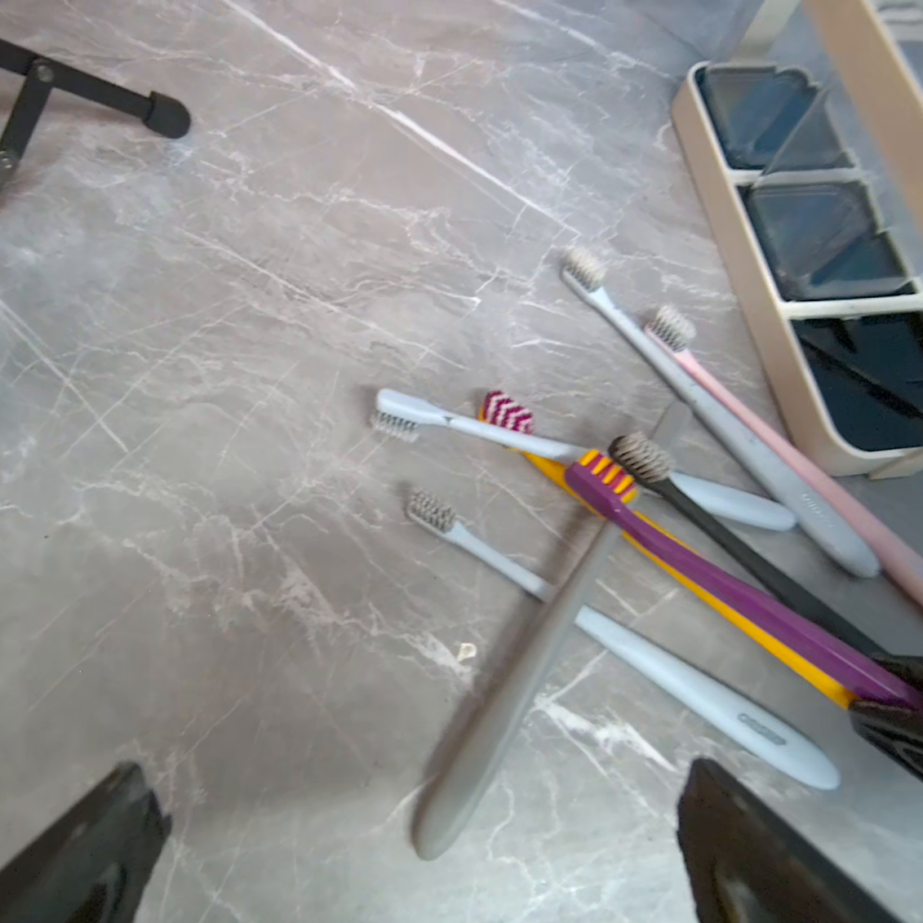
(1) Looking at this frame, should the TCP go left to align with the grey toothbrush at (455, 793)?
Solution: No.
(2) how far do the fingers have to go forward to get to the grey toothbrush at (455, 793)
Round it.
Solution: Close to 0.06 m.
